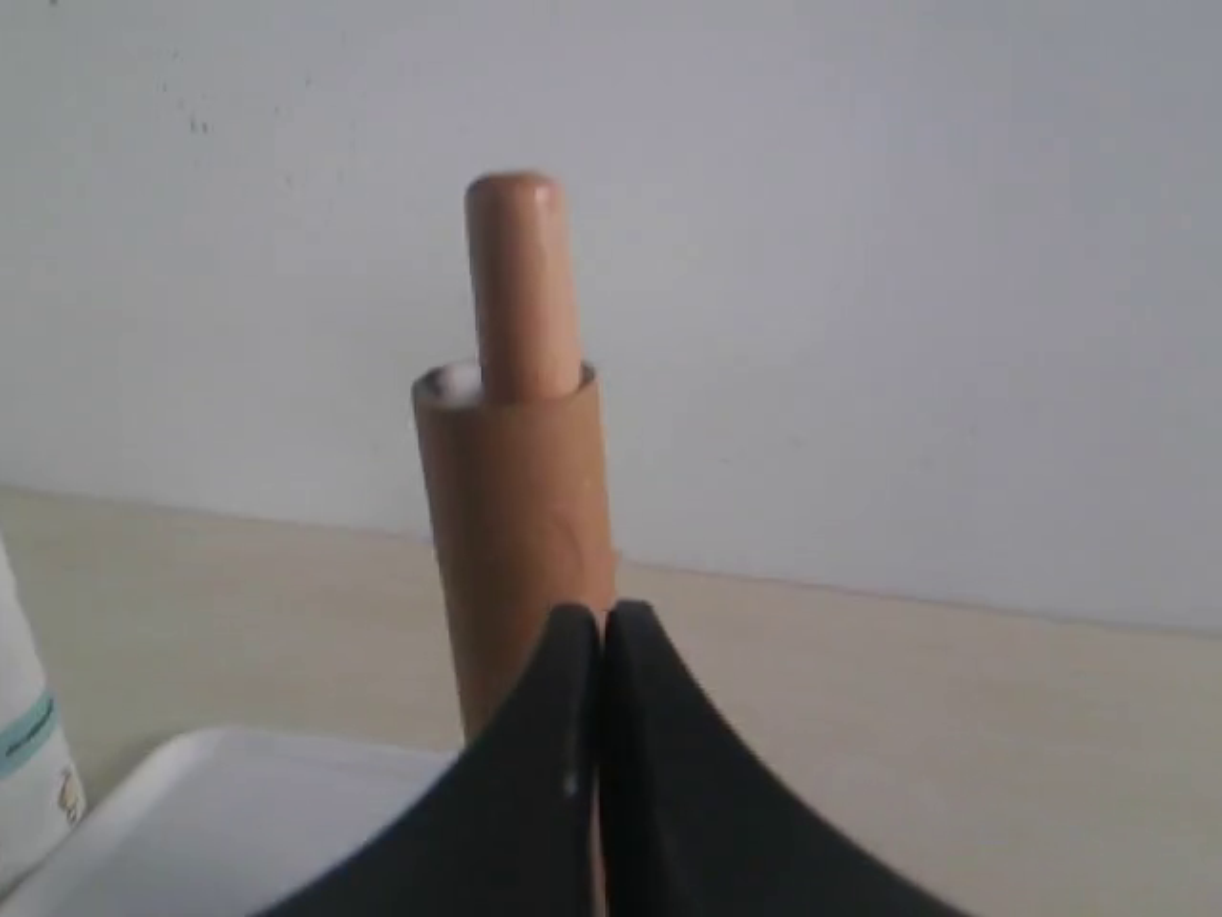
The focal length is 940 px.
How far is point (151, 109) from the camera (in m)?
0.68
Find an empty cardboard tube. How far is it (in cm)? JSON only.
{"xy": [518, 554], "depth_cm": 23.5}
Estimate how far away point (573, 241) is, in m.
0.61
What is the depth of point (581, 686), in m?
0.09
